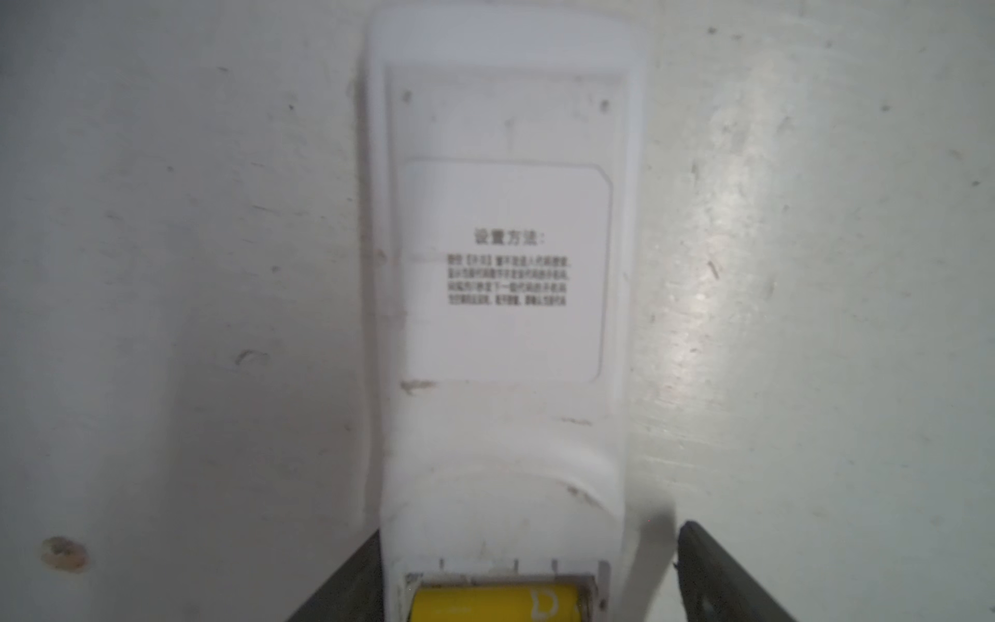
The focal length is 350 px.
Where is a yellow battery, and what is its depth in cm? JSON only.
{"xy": [544, 601], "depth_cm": 8.2}
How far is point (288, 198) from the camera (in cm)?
8.2
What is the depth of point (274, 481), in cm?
9.3
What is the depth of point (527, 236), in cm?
7.3
